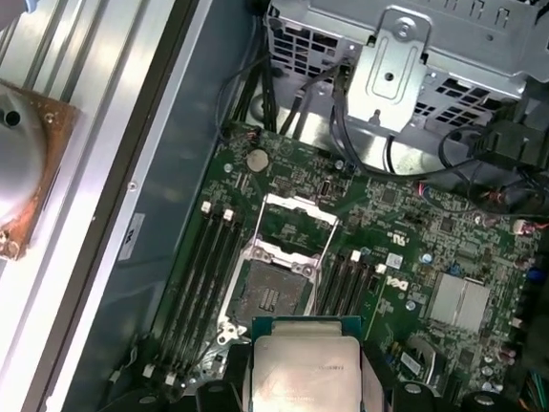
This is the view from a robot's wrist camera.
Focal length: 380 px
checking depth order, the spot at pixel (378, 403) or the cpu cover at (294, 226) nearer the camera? the spot at pixel (378, 403)
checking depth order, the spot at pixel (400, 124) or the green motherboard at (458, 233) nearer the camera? the spot at pixel (400, 124)
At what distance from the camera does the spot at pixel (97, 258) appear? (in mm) 193 mm
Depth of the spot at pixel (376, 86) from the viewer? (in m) 0.26 m
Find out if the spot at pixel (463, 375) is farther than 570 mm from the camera no
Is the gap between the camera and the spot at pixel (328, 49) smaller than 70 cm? yes
